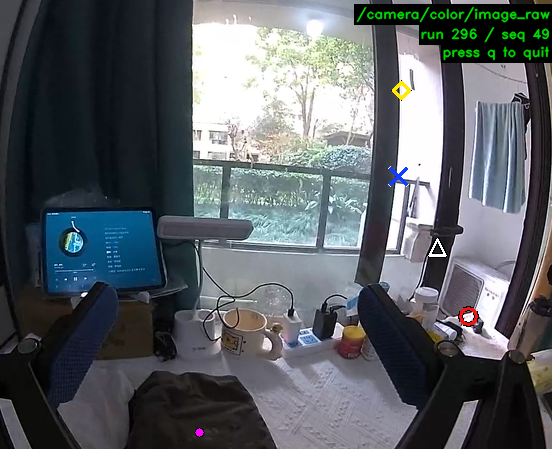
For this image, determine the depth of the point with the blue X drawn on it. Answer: 71.0 cm
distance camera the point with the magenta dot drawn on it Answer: 31.7 cm
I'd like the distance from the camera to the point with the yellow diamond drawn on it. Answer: 66.6 cm
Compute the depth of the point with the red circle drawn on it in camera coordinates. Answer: 72.0 cm
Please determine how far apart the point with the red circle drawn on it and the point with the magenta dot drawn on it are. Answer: 81.6 cm
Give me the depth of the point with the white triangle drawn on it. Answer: 70.2 cm
